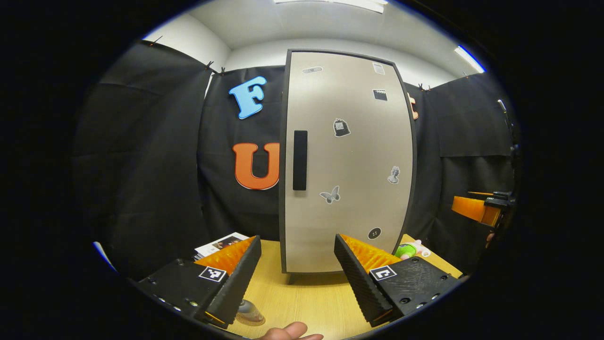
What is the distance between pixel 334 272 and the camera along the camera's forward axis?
1.237ft

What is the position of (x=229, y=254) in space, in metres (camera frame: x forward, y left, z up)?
(0.101, 0.061, -0.081)

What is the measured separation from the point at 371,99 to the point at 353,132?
0.421ft

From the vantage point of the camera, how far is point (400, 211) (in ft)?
1.162

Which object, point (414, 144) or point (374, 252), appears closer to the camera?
point (374, 252)

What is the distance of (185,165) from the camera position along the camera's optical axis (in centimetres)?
69.5

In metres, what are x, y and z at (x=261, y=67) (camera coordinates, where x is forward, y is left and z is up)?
(0.818, 0.282, 0.860)

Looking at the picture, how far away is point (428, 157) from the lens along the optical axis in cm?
84.1

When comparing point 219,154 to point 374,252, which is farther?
point 219,154

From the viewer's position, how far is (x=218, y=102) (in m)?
0.808

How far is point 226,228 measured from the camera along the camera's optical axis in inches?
33.03

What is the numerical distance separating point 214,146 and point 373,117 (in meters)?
0.860

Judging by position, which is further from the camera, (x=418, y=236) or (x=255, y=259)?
(x=418, y=236)

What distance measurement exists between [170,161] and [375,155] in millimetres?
945

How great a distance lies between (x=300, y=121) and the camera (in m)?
0.348

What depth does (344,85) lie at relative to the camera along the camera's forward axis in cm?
33.6

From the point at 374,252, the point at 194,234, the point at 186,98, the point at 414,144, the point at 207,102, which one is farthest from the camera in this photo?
the point at 207,102

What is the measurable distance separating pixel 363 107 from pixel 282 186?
31.0 cm

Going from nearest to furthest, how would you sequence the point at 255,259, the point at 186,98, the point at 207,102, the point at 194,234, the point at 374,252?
1. the point at 374,252
2. the point at 255,259
3. the point at 186,98
4. the point at 194,234
5. the point at 207,102

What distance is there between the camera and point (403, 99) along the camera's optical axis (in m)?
0.327

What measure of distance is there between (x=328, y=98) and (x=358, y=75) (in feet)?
0.463

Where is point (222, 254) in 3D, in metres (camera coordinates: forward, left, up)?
(0.100, 0.067, -0.081)

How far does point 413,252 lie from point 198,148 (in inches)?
51.42
